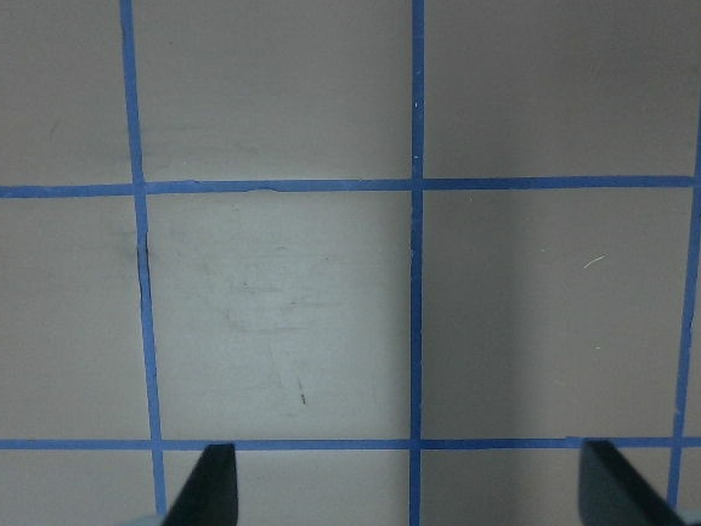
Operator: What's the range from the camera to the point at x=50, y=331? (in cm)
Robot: 51.5 cm
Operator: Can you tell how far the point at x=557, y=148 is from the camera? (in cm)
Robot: 47.1 cm
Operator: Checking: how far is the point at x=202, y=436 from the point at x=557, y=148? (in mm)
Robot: 409 mm
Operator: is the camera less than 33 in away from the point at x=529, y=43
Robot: yes
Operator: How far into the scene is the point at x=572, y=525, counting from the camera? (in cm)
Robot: 53.2 cm
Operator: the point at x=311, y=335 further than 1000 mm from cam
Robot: no
